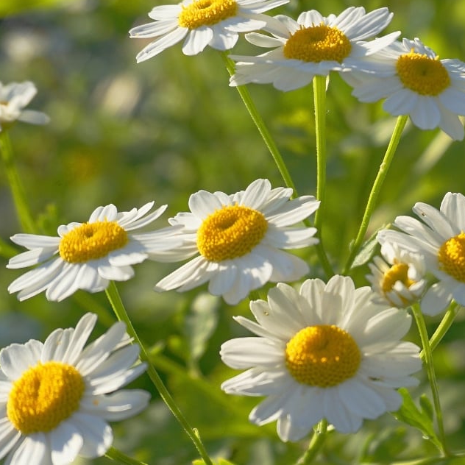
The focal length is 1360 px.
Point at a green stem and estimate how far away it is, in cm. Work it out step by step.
Location: (320, 160)
Edge pixels: (318, 75), (327, 276)
Span in the image = sqrt((327 - 318)**2 + (276 - 75)**2) = 201 px
Real span ~ 2.8 cm
Depth = focal length * real span / span in the image = 1360 * 2.8 / 201 = 18.9 cm
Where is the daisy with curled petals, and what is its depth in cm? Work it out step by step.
Location: (322, 357)
Edge pixels: (226, 364), (417, 346)
Span in the image = sqrt((417 - 226)**2 + (364 - 346)**2) = 192 px
Real span ~ 2.3 cm
Depth = focal length * real span / span in the image = 1360 * 2.3 / 192 = 16.3 cm
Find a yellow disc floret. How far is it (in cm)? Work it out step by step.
Location: (45, 397)
Edge pixels: (11, 423), (77, 371)
Span in the image = sqrt((77 - 11)**2 + (423 - 371)**2) = 84 px
Real span ~ 1.0 cm
Depth = focal length * real span / span in the image = 1360 * 1.0 / 84 = 16.2 cm
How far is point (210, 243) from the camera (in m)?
0.173
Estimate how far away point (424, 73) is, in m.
0.186
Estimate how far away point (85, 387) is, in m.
0.169
